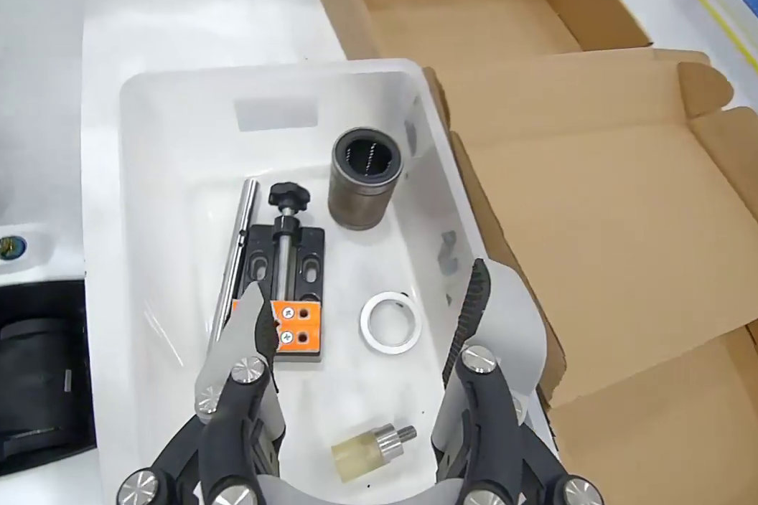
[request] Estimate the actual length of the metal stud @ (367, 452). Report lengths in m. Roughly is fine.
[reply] about 0.06 m
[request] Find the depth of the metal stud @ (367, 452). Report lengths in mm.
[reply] about 236 mm
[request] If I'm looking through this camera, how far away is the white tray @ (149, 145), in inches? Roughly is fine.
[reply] about 9 in
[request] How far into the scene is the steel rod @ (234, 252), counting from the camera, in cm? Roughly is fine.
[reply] about 28 cm
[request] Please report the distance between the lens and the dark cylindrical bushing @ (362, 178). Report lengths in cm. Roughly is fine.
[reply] about 24 cm
